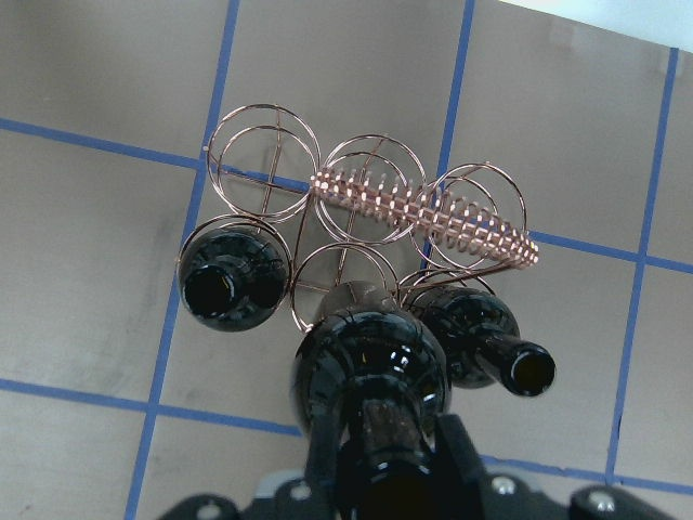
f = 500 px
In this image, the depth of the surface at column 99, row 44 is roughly 48 cm.
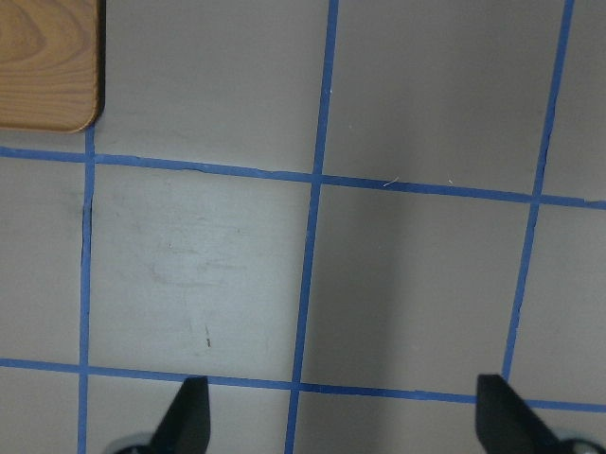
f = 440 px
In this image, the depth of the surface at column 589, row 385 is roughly 51 cm.
